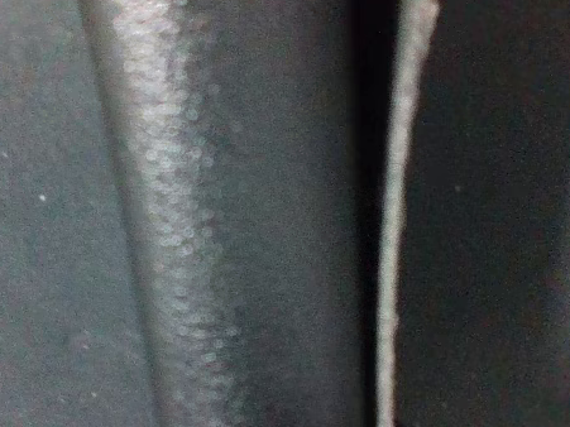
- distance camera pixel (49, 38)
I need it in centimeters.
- About 13cm.
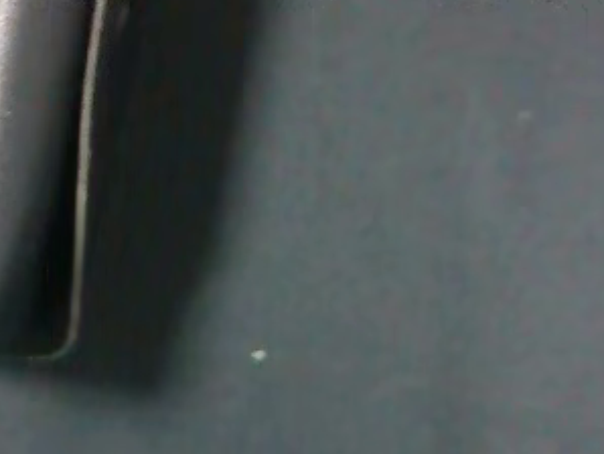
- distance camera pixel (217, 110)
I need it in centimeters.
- About 33cm.
